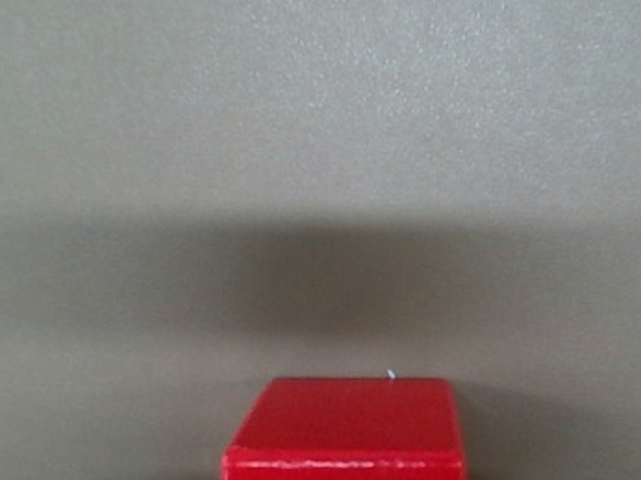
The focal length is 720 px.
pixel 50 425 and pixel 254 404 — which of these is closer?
pixel 254 404

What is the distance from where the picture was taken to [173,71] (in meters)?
0.175

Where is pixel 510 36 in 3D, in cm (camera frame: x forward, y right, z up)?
(16.5, 4.4, 4.7)

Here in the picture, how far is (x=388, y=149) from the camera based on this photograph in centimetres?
17.2

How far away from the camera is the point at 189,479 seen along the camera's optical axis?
0.189m

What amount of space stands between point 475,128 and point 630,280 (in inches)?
2.11

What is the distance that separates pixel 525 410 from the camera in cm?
17.7

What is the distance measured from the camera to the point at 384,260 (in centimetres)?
17.6

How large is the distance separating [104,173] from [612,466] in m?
0.147

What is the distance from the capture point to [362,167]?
0.568 ft

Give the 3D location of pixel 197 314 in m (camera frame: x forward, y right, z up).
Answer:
(0.183, -0.030, -0.019)

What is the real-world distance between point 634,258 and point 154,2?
129mm

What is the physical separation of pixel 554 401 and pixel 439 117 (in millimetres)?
77

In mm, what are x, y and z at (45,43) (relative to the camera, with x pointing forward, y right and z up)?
(177, -64, 46)

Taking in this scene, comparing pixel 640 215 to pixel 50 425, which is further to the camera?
pixel 50 425

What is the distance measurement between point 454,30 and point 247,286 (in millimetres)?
79

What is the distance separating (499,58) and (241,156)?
6.5cm

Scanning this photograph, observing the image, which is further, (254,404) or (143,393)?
(143,393)

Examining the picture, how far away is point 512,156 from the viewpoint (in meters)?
0.169

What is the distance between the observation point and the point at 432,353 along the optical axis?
17.8 cm

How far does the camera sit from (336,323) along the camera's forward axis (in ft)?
0.589
